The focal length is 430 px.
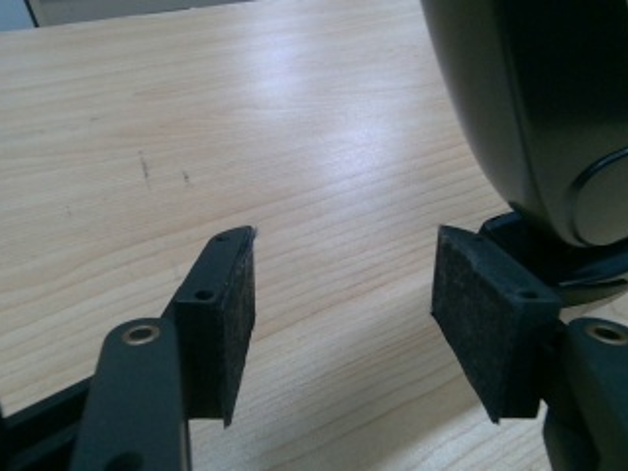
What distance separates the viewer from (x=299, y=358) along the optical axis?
0.163m

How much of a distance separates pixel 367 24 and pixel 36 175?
34.3cm

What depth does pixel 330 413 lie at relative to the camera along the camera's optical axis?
148 millimetres

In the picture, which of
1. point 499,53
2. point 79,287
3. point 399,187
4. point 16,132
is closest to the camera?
point 499,53

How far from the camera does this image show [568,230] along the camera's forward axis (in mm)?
145

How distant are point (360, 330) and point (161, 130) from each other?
19.0 centimetres

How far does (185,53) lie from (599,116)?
33.7cm

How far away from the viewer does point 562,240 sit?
0.516ft

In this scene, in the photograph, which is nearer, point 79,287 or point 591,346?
point 591,346

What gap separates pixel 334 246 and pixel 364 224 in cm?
2.3

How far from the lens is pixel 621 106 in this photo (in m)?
0.117

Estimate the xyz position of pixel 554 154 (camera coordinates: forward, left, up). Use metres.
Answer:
(0.121, -0.067, 0.023)

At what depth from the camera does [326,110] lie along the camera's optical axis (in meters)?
0.303

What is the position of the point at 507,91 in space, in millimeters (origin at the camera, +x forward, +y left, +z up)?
(108, -49, 36)

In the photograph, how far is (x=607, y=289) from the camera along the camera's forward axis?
185mm

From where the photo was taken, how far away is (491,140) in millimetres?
127

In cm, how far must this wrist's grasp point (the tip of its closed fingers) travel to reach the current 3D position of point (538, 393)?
5.5

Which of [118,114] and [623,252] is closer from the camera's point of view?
[623,252]

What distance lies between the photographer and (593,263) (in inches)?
7.25

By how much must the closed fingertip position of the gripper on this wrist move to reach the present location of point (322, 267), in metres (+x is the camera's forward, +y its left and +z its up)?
(0.084, 0.003, -0.009)

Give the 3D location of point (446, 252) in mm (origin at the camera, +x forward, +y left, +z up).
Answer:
(95, -29, -4)

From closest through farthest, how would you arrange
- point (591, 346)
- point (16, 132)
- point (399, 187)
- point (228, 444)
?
1. point (591, 346)
2. point (228, 444)
3. point (399, 187)
4. point (16, 132)

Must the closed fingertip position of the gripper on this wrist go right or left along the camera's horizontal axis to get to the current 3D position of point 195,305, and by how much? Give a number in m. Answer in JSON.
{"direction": "left", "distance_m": 0.027}

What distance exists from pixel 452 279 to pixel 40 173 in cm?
24.1

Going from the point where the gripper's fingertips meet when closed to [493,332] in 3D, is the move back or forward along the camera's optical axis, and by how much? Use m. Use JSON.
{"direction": "back", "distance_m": 0.036}

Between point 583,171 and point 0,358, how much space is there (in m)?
0.211

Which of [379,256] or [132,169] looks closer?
[379,256]
